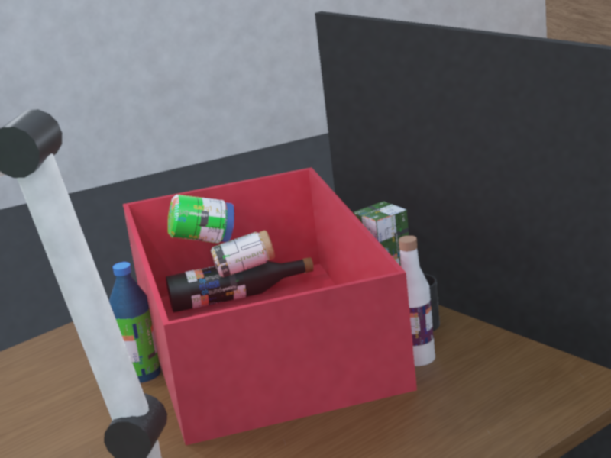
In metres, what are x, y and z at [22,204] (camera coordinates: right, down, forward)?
(-1.312, -0.112, 5.261)

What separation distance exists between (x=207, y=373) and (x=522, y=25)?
14.997 feet

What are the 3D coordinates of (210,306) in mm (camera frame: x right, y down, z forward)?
(-195, 159, 2321)

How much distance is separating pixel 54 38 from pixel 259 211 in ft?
9.89

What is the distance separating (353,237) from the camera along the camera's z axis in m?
2.11

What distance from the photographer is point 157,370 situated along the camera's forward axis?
81.69 inches

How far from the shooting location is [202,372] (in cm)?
181.0

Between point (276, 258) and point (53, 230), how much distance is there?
0.93 meters

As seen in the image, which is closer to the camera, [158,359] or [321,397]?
[321,397]

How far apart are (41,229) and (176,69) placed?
3.89 m

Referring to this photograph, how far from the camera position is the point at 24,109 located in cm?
514.1

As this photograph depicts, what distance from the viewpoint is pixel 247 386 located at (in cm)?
183.9

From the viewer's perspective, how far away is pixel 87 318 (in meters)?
1.59

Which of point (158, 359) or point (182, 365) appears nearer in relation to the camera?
point (182, 365)

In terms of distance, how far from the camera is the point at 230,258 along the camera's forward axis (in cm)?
224.5

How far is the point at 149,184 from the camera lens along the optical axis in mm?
5325

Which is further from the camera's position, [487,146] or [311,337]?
[487,146]
